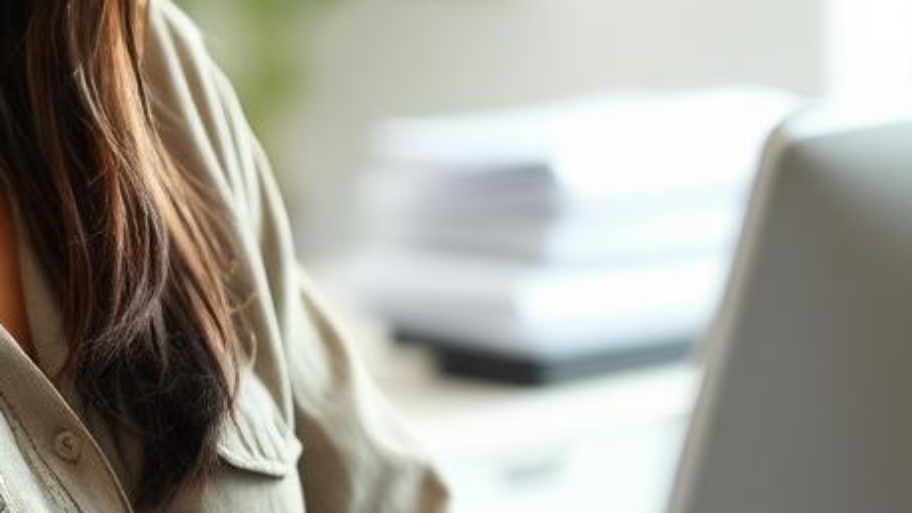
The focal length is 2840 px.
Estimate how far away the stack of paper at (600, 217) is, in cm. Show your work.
Opposite edges: (356, 263), (743, 217)
Real size ≈ 33.4 cm
Size in pixels = √((743 - 356)² + (263 - 217)²) = 390 px
Distance = focal length × real size / size in pixels = 2840 × 33.4 / 390 = 243.2 cm
